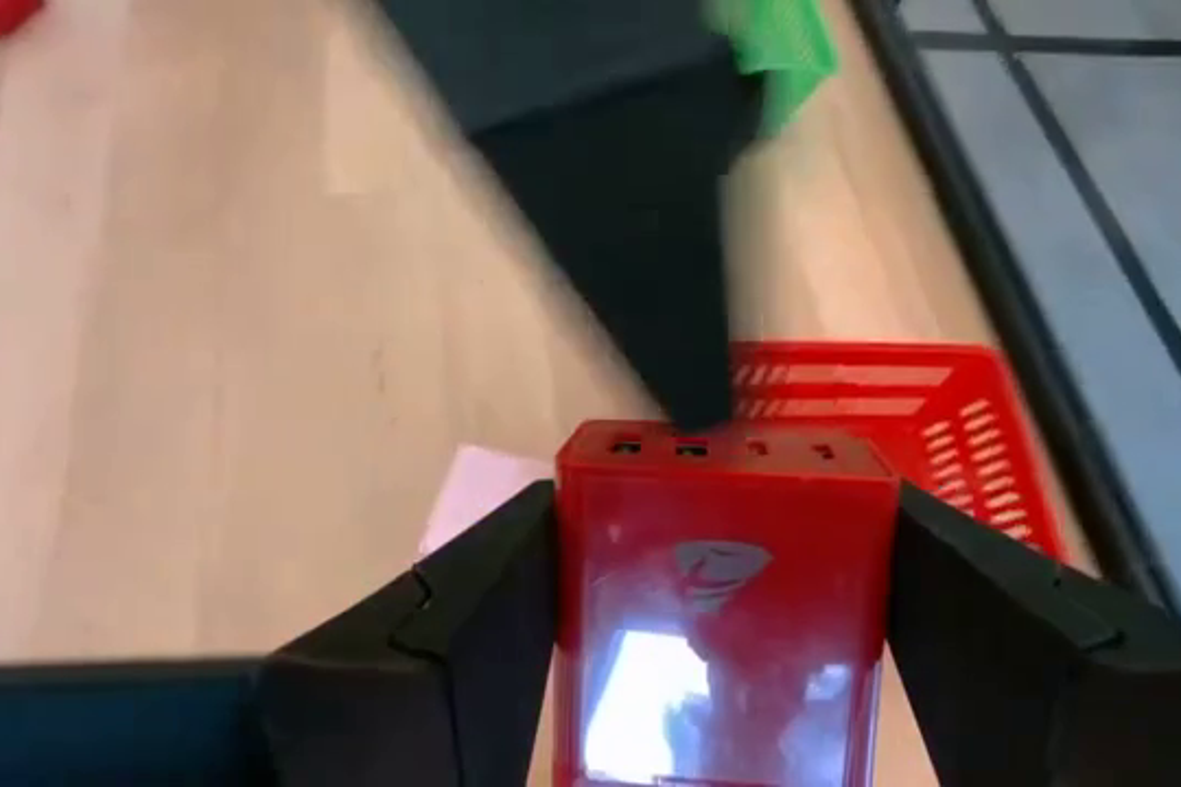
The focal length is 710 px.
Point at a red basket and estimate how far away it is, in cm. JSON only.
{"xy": [917, 394], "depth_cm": 32.2}
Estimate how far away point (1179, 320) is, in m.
1.62
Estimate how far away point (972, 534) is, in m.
0.08
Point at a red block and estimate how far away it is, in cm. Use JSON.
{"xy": [725, 525], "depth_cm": 8.9}
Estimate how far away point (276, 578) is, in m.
0.27
